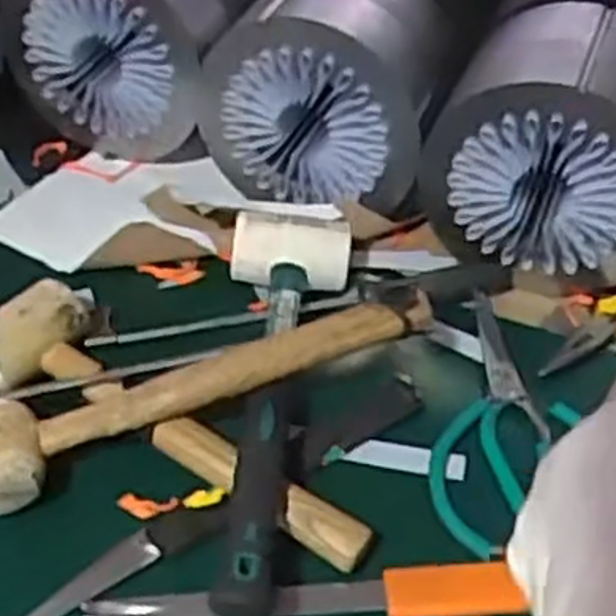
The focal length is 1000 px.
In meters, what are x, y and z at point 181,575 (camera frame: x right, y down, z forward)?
(-0.066, 0.139, 0.517)

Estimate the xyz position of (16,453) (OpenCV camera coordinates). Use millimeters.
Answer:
(-151, 76, 515)

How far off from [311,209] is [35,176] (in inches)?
8.24

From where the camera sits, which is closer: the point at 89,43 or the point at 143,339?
the point at 143,339

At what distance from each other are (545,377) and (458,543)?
0.437ft

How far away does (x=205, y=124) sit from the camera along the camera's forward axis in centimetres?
73.7

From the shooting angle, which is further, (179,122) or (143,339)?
(179,122)

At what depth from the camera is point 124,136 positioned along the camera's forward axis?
2.525ft

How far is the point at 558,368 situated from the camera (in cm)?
63.2

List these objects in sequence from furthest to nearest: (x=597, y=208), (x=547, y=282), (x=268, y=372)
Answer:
(x=547, y=282) > (x=597, y=208) > (x=268, y=372)

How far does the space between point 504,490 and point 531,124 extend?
222mm

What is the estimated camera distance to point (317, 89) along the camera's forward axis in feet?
2.159

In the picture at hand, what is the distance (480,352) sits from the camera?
646 millimetres

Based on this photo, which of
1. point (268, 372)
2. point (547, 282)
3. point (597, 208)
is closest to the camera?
point (268, 372)

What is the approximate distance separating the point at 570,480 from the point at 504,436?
0.362 m

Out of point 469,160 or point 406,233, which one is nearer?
point 469,160

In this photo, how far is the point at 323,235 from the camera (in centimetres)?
65.5

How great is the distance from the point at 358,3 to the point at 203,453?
314mm

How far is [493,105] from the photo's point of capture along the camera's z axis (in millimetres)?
611

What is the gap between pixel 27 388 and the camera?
565 millimetres

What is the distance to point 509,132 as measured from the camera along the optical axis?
624mm

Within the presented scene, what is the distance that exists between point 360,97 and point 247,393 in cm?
21.9

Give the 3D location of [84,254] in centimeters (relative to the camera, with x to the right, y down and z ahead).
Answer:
(-15.0, -3.6, 67.0)
